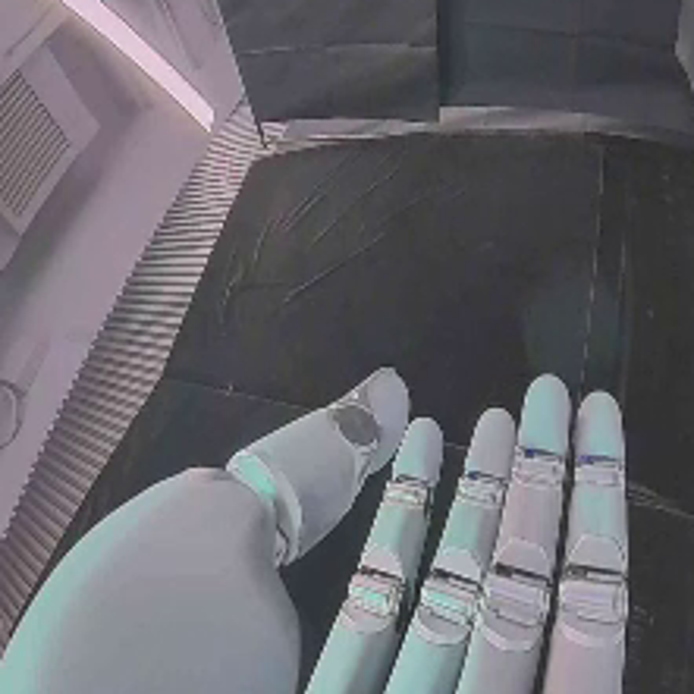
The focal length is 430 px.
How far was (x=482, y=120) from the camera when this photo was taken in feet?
4.107

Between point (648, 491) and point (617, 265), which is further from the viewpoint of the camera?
point (617, 265)

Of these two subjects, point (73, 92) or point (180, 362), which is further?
point (73, 92)

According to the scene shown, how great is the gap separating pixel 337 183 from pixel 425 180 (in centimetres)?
28.2

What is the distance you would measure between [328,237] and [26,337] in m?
1.276

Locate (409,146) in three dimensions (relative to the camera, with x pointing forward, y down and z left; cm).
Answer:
(129.9, -49.3, -19.5)

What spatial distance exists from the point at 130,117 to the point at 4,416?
135.8 cm

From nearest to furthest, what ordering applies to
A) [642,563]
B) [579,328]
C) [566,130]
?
[642,563] → [579,328] → [566,130]

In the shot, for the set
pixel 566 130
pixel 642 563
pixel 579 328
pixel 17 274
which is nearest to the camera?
pixel 642 563

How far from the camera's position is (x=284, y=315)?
105.6cm

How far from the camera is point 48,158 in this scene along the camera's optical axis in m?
1.793

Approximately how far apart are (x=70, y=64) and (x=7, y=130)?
1.554 feet

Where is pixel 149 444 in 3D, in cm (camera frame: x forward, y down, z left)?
(97.6, 17.8, 48.4)

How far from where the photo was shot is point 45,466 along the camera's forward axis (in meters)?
1.136

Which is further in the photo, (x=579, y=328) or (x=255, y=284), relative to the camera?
(x=255, y=284)

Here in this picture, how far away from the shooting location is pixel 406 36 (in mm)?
1165

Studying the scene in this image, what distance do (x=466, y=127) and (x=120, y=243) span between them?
1.426m

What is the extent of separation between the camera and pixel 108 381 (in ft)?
4.043

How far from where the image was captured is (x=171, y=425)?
3.224 ft

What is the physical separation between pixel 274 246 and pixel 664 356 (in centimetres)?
98.4

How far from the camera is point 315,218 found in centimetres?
125.2

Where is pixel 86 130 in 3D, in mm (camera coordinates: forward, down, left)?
(1977, -998, 1312)

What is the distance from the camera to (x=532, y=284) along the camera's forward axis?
2.791ft
